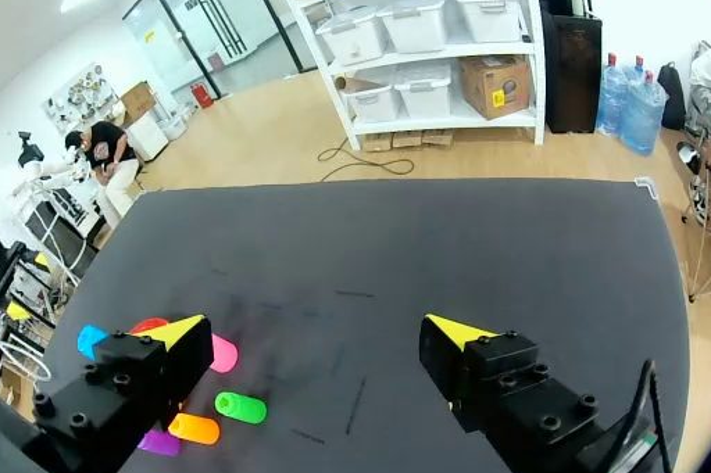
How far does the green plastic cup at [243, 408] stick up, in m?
0.057 meters.

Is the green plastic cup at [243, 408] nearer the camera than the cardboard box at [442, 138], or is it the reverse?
The green plastic cup.

